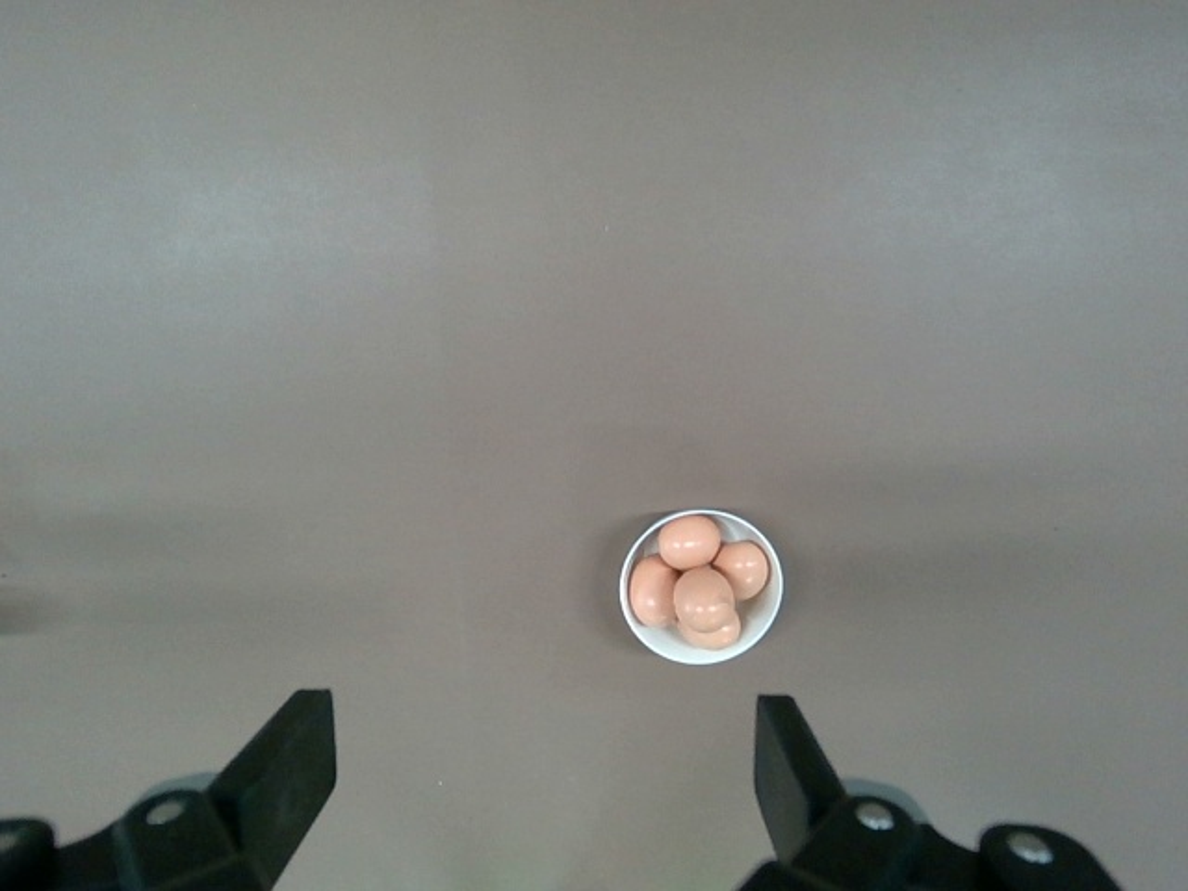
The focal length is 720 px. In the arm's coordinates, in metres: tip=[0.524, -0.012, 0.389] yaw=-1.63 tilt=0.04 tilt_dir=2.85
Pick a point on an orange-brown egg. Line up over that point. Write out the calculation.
Orange-brown egg: pixel (654, 580)
Going straight down, the gripper lands at: (584, 445)
Offset right in the image ≈ 0.051 m
Offset up in the image ≈ -0.093 m
Image right, in the arm's axes = (cos(yaw), sin(yaw)) = (cos(-1.63), sin(-1.63)) = (-0.059, -0.998)
Image up, in the arm's axes = (-sin(yaw), cos(yaw)) = (0.998, -0.059)
Move = offset right * image right + offset up * image up = 0.051 * (-0.059, -0.998) + (-0.093) * (0.998, -0.059) = (-0.096, -0.045) m
Goal = tip + move = (0.524, -0.012) + (-0.096, -0.045) = (0.428, -0.057) m
Distance to move = sqrt((-0.096)^2 + (-0.045)^2) = 0.106 m
Lined up before moving (within 0.02 m)? 0.106 >= 0.02, so no
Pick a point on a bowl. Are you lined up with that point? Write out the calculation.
Bowl: pixel (665, 641)
Going straight down, the gripper lands at: (584, 445)
Offset right in the image ≈ 0.058 m
Offset up in the image ≈ -0.142 m
Image right, in the arm's axes = (cos(yaw), sin(yaw)) = (cos(-1.63), sin(-1.63)) = (-0.059, -0.998)
Image up, in the arm's axes = (-sin(yaw), cos(yaw)) = (0.998, -0.059)
Move = offset right * image right + offset up * image up = 0.058 * (-0.059, -0.998) + (-0.142) * (0.998, -0.059) = (-0.145, -0.050) m
Goal = tip + move = (0.524, -0.012) + (-0.145, -0.050) = (0.379, -0.062) m
Distance to move = sqrt((-0.145)^2 + (-0.050)^2) = 0.153 m
Lined up (within 0.02 m)? 0.153 >= 0.02, so no
